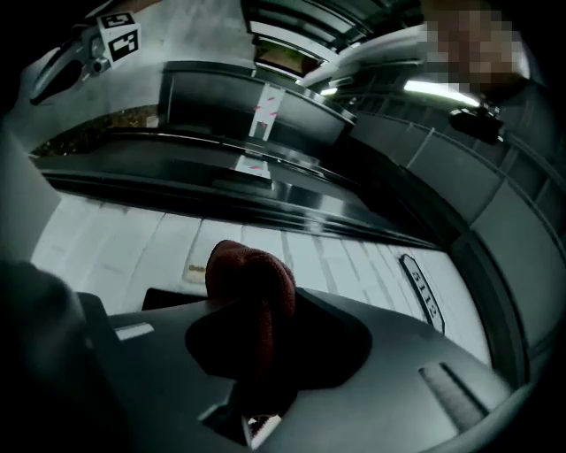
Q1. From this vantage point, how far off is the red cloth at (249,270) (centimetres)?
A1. 9.6 centimetres

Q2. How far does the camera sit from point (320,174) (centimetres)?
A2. 114.5 centimetres

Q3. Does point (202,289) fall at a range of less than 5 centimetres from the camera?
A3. no

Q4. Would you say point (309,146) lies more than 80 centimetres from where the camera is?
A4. yes

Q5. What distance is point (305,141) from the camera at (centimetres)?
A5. 175.7 centimetres

